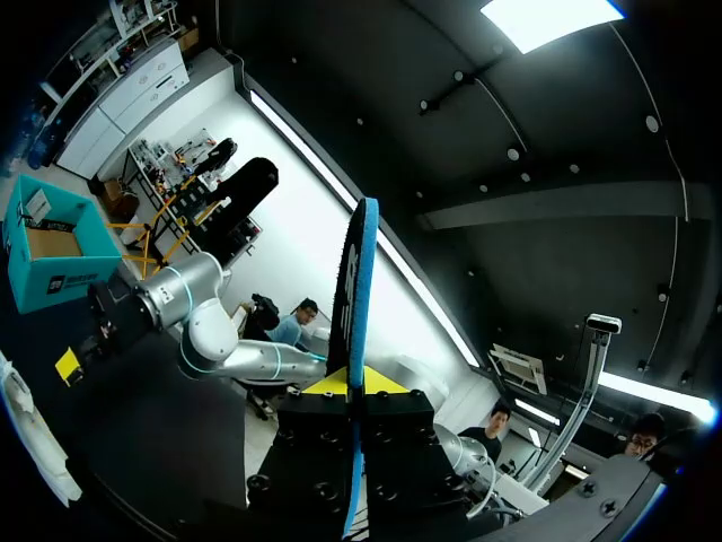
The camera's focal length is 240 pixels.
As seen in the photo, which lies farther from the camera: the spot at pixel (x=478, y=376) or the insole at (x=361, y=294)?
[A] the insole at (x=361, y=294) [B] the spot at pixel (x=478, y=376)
B
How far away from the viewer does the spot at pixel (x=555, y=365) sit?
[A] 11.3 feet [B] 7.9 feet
B
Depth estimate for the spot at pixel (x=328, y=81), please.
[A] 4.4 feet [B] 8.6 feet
B
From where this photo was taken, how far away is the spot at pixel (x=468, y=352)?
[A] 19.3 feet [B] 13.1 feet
B
